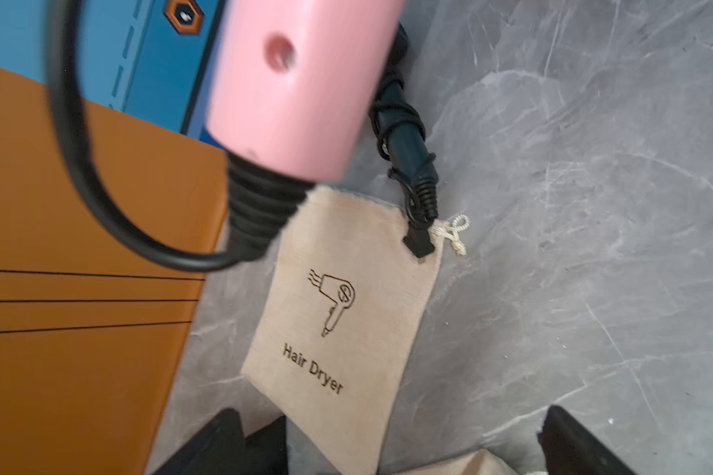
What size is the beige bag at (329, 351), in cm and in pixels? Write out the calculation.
True size: about 23.9 cm
Opposite edges: (305, 432), (376, 202)
Size in pixels = sqrt((376 - 305)^2 + (432 - 202)^2) = 241 px
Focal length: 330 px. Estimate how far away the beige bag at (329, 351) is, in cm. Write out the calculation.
Depth = focal length * true size / size in pixels = 330 * 23.9 / 241 = 32.7 cm
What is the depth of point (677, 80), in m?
0.21
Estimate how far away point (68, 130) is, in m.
0.07
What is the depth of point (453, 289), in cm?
27.9
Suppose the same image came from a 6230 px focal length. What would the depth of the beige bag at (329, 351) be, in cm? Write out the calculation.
Depth = focal length * true size / size in pixels = 6230 * 23.9 / 241 = 617.8 cm
